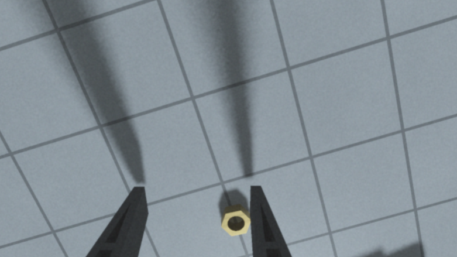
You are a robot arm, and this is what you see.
- the nut left-right relation to gripper: Right
- in-plane offset from the tool axis to point (424,141): Right by 8.0 centimeters / up by 1.5 centimeters
- three-part gripper move to point (309,225): Right by 4.1 centimeters / down by 1.8 centimeters / forward by 0.6 centimeters
- pre-approach end effector alignment for point (192,67): Left by 0.1 centimeters / up by 4.2 centimeters
- the nut up/down offset (gripper frame): Down by 1.6 centimeters
